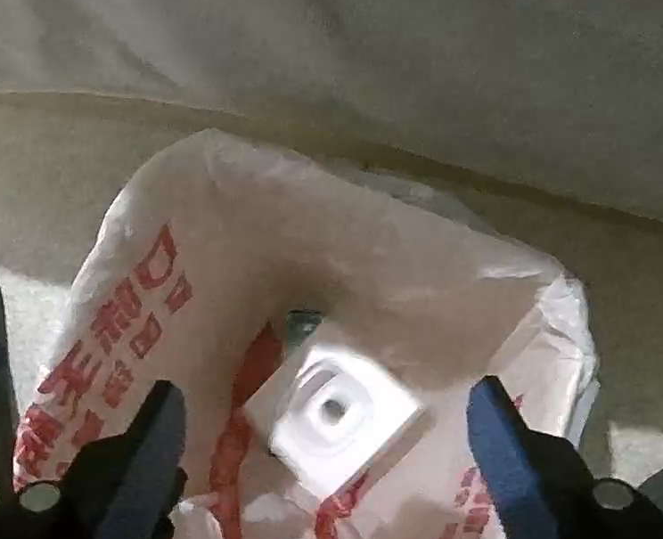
Hey, which is nearer the camera, the spot at pixel (507, 320) or the spot at pixel (657, 114)?
spot at pixel (657, 114)
what is distance of the spot at pixel (134, 291) to the camera
Report lengths in inches.
10.7
Estimate the camera's range to the spot at pixel (288, 190). Report lengths in inches.
10.1
What distance is the spot at pixel (298, 510) from the camera at in inches?
15.0
How far is the spot at pixel (657, 114) located from the spot at pixel (507, 320) in inches?
5.1
